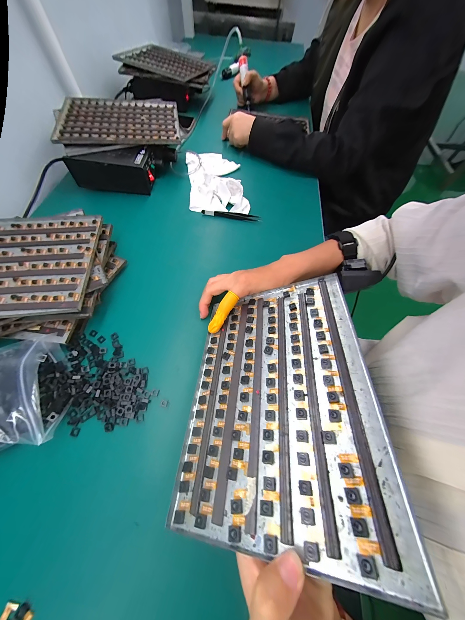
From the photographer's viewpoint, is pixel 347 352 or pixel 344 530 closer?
pixel 344 530

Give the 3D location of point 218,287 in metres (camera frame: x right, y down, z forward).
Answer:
(-0.021, -0.034, 0.302)

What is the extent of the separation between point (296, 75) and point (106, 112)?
24.85 inches

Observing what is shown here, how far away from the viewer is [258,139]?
50.2 centimetres

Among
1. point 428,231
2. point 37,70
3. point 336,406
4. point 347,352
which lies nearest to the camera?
point 336,406

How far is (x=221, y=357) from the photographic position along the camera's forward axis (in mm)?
257

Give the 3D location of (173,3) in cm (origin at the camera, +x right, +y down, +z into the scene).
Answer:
(-27.2, -141.4, 93.0)

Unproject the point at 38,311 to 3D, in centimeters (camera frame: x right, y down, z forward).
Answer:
(-25.1, 0.2, 26.1)

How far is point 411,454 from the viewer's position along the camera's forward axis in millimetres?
171

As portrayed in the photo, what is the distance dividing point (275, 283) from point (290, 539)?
249 millimetres

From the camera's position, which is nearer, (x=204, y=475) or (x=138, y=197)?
(x=204, y=475)

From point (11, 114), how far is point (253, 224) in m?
0.628

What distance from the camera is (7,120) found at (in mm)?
472

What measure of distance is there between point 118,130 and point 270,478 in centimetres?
65.5

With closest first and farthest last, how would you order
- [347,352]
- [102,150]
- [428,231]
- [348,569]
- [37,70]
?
[348,569]
[347,352]
[428,231]
[102,150]
[37,70]

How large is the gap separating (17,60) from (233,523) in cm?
92.2

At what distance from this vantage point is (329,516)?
13.3 cm

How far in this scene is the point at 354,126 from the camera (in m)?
0.468

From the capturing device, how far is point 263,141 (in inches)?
19.70

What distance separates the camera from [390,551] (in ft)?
0.375

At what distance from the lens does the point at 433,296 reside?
26.4 centimetres

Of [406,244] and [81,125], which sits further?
[81,125]

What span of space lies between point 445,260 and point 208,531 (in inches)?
13.72
